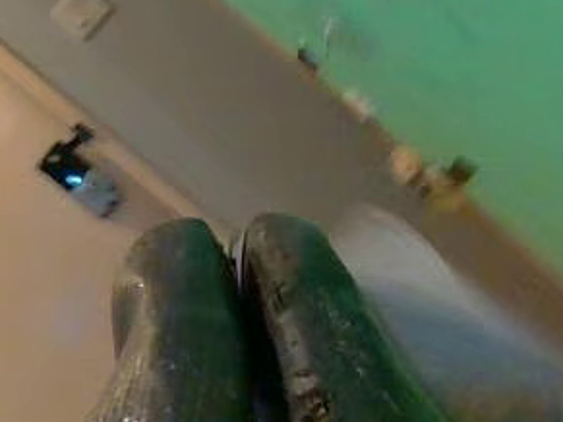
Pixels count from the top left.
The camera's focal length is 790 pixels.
**what is distance of the point at <167, 417> to the camera
[1] 5.9 cm [2] 3.4 cm [3] 10.2 cm**
[1]

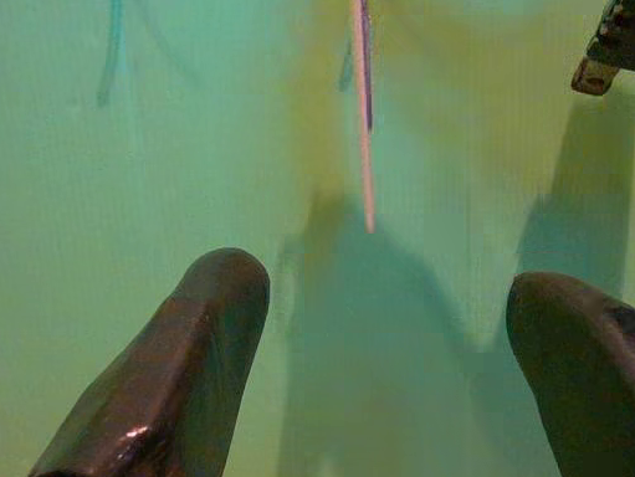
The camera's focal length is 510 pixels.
**what is distance of the point at <464, 86> to the camera
[1] 4.6 cm [2] 19.7 cm [3] 9.6 cm [4] 2.2 cm**
[2]

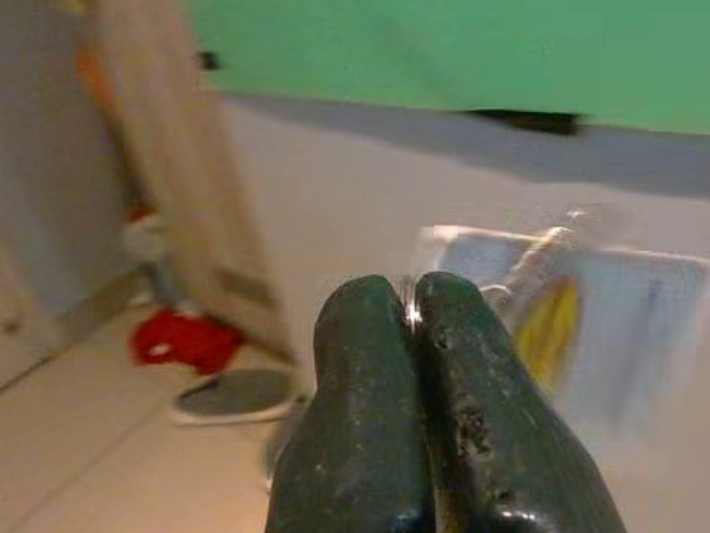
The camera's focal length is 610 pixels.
**what is distance of the point at <182, 178> to the camera
[1] 51.7 cm [2] 97.2 cm**
[2]

